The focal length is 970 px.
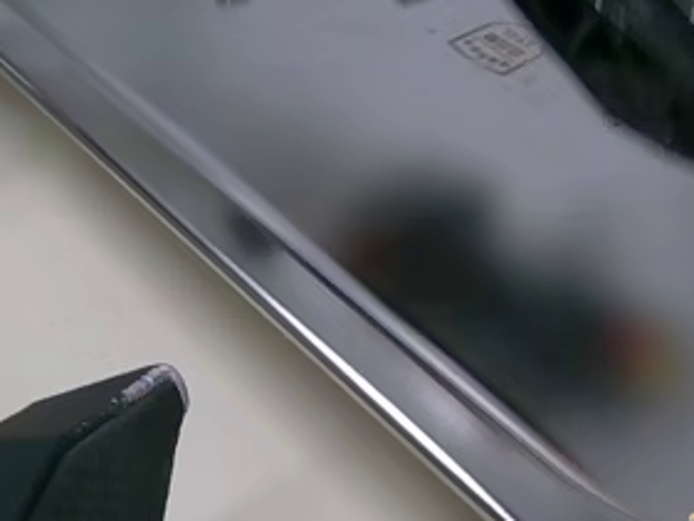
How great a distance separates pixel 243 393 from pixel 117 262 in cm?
4.7

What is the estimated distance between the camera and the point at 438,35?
266mm

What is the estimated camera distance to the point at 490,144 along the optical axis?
9.03 inches

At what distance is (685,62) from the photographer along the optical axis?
0.154 m

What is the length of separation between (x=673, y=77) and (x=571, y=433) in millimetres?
62

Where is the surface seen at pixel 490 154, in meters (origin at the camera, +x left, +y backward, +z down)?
(-0.034, -0.227, -0.025)

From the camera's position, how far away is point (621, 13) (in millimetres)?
159

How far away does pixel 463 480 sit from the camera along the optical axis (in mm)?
134

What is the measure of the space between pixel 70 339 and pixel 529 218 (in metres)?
0.098

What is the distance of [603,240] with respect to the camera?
20.3 cm

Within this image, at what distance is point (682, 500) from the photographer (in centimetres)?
15.4

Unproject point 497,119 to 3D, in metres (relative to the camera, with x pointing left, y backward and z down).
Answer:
(-0.037, -0.237, -0.034)

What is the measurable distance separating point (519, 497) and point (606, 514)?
0.040ft

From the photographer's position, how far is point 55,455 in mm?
75

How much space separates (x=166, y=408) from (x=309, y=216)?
11.4 centimetres

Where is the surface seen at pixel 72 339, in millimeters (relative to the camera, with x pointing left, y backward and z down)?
(54, -196, 16)

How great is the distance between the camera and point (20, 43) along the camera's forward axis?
0.727ft
